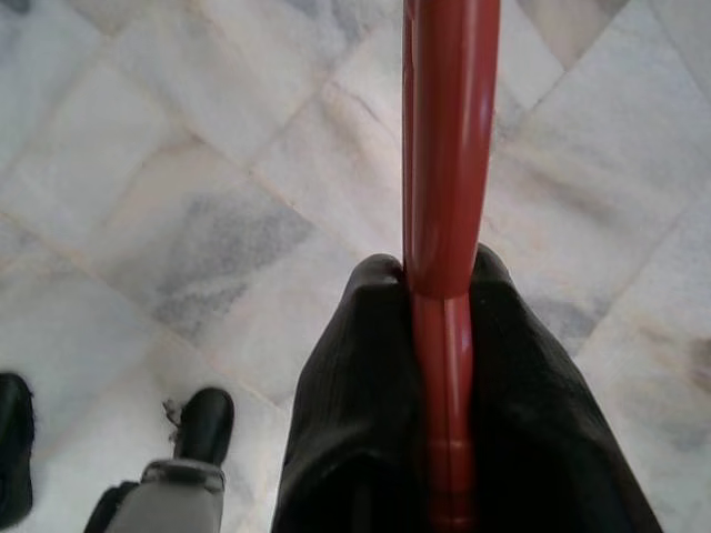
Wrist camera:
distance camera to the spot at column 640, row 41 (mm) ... 836
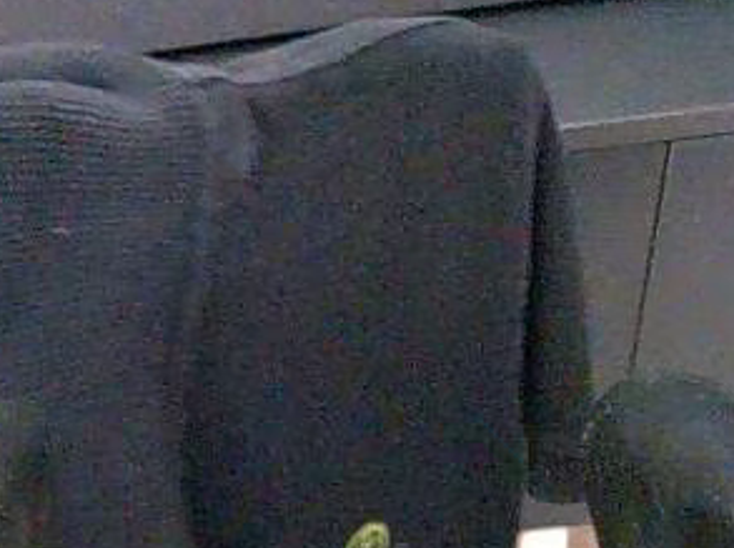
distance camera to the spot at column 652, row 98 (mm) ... 592
